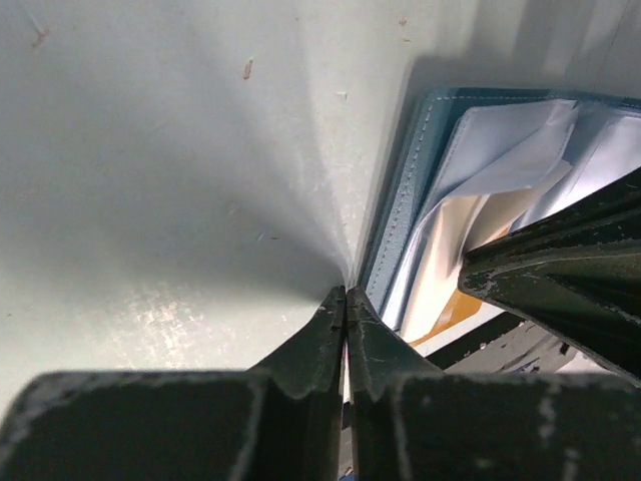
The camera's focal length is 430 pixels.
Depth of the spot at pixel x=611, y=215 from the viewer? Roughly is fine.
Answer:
Around 5 inches.
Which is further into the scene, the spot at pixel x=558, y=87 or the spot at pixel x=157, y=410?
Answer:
The spot at pixel x=558, y=87.
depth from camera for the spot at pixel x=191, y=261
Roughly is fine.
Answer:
Around 4 inches.
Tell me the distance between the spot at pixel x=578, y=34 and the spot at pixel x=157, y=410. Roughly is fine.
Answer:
Around 6 inches.
